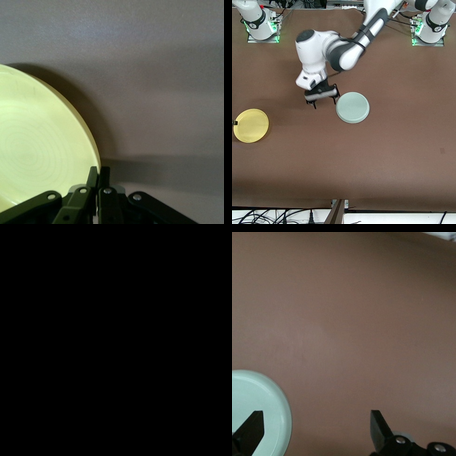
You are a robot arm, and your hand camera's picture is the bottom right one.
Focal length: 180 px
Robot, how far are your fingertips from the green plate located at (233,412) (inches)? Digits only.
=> 7.7
